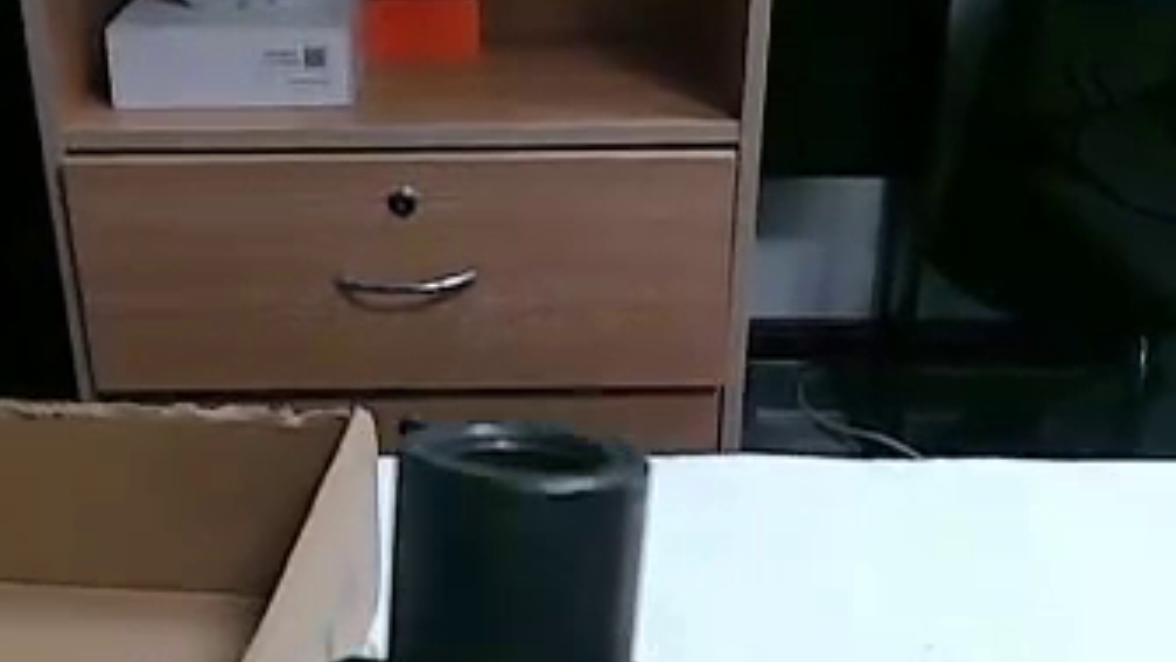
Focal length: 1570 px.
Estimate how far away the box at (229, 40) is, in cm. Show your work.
Real size ~ 18.4 cm
Edge pixels: (106, 44), (355, 36)
Size in pixels = sqrt((355 - 106)**2 + (44 - 36)**2) = 249 px
Distance = focal length * real size / size in pixels = 1570 * 18.4 / 249 = 116.0 cm
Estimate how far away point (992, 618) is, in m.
0.39
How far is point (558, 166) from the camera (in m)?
1.13
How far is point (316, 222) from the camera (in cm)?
115.2
